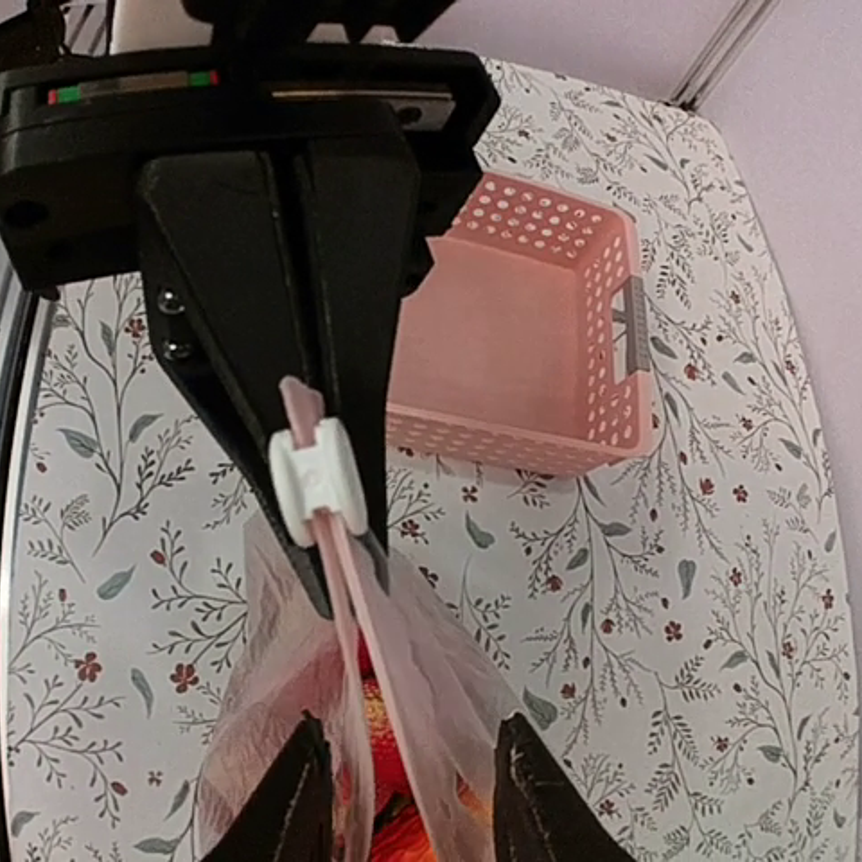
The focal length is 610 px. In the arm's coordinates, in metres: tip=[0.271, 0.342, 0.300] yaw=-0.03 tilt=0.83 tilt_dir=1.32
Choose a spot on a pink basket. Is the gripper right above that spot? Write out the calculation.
Pink basket: pixel (521, 369)
Spot straight below the gripper: (304, 673)
Error right in the image ≈ 0.160 m
Error up in the image ≈ 0.219 m
Image right, in the arm's axes = (cos(yaw), sin(yaw)) = (cos(-0.03), sin(-0.03)) = (1.000, -0.030)
Image up, in the arm's axes = (-sin(yaw), cos(yaw)) = (0.030, 1.000)
Move = error right × image right + error up × image up = 0.160 × (1.000, -0.030) + 0.219 × (0.030, 1.000) = (0.167, 0.214) m
Target = tip + move = (0.271, 0.342) + (0.167, 0.214) = (0.438, 0.556) m
Distance to move = √(0.167² + 0.214²) = 0.271 m
Lined up (within 0.02 m)? 0.271 ≥ 0.02, so no
